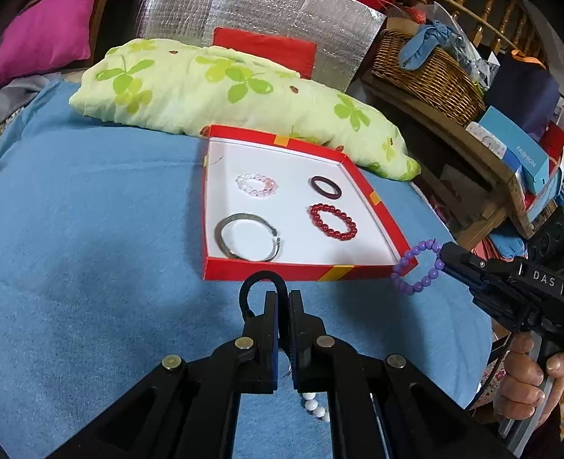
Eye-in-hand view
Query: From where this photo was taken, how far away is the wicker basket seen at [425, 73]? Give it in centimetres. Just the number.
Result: 51.7
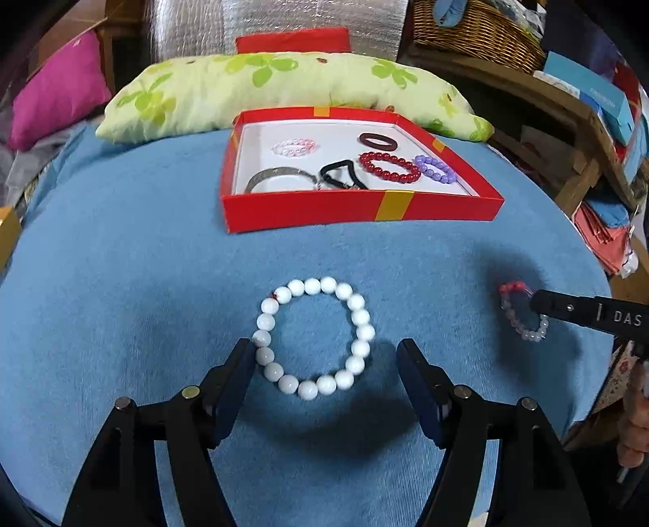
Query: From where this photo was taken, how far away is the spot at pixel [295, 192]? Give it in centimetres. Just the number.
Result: 15.5
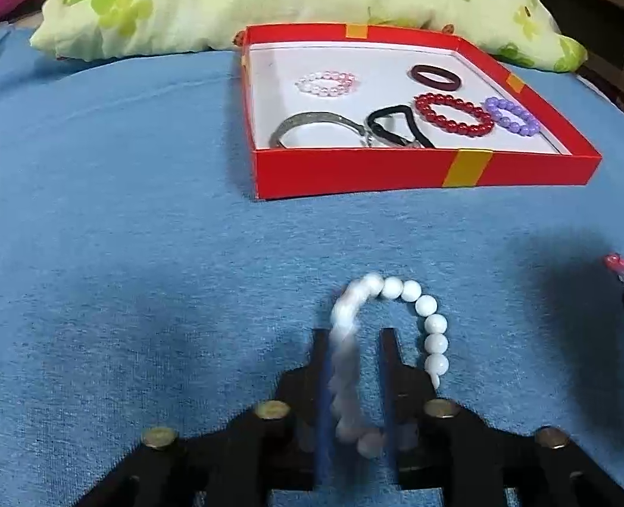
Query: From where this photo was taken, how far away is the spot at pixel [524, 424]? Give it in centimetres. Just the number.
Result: 12.4
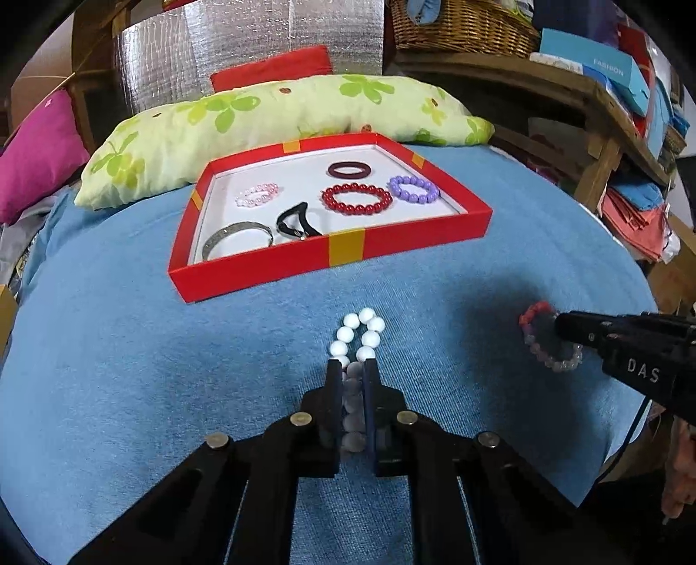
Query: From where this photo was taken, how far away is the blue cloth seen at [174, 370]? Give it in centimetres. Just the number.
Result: 13.9
